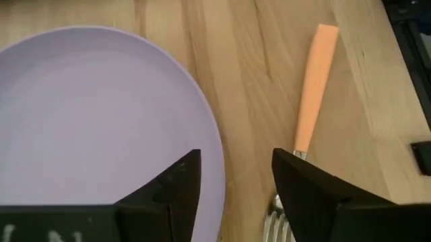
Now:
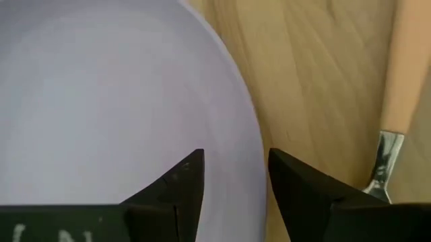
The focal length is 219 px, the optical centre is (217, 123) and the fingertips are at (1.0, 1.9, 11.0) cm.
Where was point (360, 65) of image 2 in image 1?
[285, 108]
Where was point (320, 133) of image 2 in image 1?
[261, 153]
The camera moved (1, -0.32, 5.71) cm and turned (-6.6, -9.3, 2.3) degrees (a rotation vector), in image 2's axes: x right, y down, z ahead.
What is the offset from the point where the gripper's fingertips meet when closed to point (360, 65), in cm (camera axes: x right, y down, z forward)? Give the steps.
Same point in image 1: (285, 108)
Lens distortion: small
Corrected for the turn = (285, 108) rotated by (6.6, 9.3, -2.3) degrees = (327, 77)
Disparity in x = 327 - 360 = -33 px
Pixels from centre = 327 - 217 = 110 px
Depth = (focal length · move right - pixels from centre · move ahead) / disparity = (219 · 1 - 110 · 5.71) / (-33) = (219 - 628.1) / (-33) = -409.1 / (-33) = 12.4 cm
Right of the camera = (x - centre x) · depth / focal length = (360 - 217) · 12.4 / 219 = 8.1 cm
Down from the camera = (y - centre y) · depth / focal length = (65 - 123) · 12.4 / 219 = -3.3 cm
Offset = (right, down, depth) - fingertips = (8.1, -3.3, 12.4) - (1.0, 1.9, 11.0) = (7.1, -5.2, 1.4) cm
Between the fingers? no
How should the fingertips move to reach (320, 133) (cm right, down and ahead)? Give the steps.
Same point in image 1: (261, 153)
Lens distortion: small
Corrected for the turn = (261, 153) rotated by (6.6, 9.3, -2.3) degrees = (300, 126)
Disparity in x = 300 - 320 = -20 px
Pixels from centre = 300 - 217 = 83 px
Depth = (focal length · move right - pixels from centre · move ahead) / disparity = (219 · 1 - 83 · 5.71) / (-20) = (219 - 473.93) / (-20) = -254.93 / (-20) = 12.7 cm
Right of the camera = (x - centre x) · depth / focal length = (320 - 217) · 12.7 / 219 = 6.0 cm
Down from the camera = (y - centre y) · depth / focal length = (133 - 123) · 12.7 / 219 = 0.6 cm
Offset = (right, down, depth) - fingertips = (6.0, 0.6, 12.7) - (1.0, 1.9, 11.0) = (5.0, -1.3, 1.7) cm
Between the fingers? no
